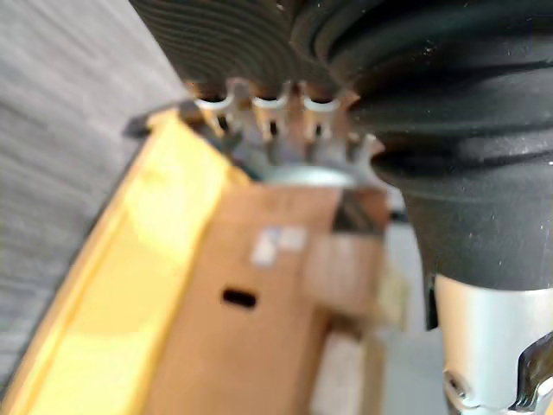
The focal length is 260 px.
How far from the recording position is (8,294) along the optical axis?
42.4 centimetres

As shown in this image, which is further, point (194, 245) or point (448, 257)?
point (194, 245)

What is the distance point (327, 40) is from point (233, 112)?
0.064 m

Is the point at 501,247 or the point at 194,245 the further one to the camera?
the point at 194,245

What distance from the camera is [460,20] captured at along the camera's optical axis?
4.6 centimetres

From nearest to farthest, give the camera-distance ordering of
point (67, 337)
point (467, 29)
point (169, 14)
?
1. point (467, 29)
2. point (169, 14)
3. point (67, 337)

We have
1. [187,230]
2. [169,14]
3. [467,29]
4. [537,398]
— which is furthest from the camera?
[187,230]

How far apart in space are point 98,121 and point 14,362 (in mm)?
455

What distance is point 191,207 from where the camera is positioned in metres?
0.480

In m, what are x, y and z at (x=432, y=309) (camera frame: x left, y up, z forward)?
(-0.057, -0.037, 0.103)

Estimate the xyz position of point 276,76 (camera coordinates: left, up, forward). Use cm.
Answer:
(0.4, 4.6, 8.6)

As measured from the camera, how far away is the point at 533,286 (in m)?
0.071

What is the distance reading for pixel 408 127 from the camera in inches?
2.39

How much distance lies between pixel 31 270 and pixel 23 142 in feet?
0.721

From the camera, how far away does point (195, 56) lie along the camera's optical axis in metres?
0.079

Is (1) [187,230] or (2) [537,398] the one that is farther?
(1) [187,230]

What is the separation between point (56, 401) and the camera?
0.329 meters

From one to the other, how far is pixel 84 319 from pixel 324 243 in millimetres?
347

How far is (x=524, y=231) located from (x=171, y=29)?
0.105 meters

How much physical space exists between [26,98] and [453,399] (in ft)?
2.222

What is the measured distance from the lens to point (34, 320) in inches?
17.73

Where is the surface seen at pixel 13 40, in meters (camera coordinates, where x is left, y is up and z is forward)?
(0.458, 0.292, 0.418)

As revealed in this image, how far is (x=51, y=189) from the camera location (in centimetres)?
46.7
